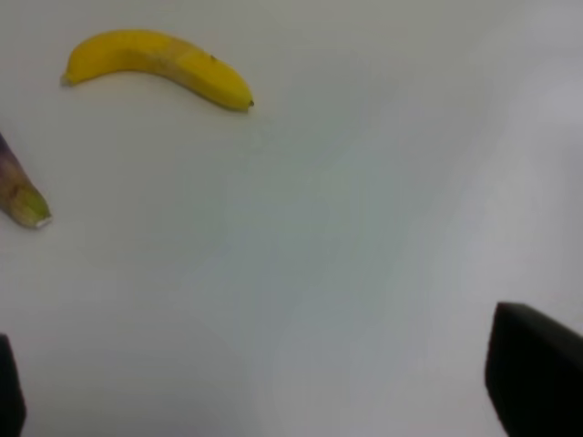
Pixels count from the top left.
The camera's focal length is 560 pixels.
distance from camera to the banana seen at (158, 64)? Give it in inches.
Answer: 20.1 inches
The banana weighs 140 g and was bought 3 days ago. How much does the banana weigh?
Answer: The banana weighs 140 g.
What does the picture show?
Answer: A yellow banana and part of a dark purple object with a greenish end lie on a plain pale surface, with dark gripper parts at the lower edges.
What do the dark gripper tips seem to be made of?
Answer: Black plastic or rubber
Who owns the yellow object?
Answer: I can't tell from the photo who owns it.
